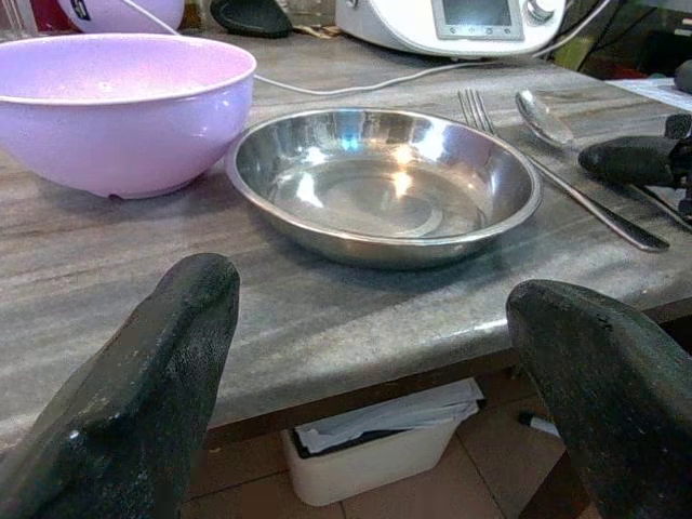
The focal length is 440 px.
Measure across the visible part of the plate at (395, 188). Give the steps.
Physical size ≈ 14.5 cm
Edges: (233, 184), (541, 192)
Size in the image = sqrt((541 - 233)^2 + (192 - 184)^2) = 308 px
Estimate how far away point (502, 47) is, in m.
0.53
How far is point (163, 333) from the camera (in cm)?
6.7
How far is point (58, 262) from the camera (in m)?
0.19
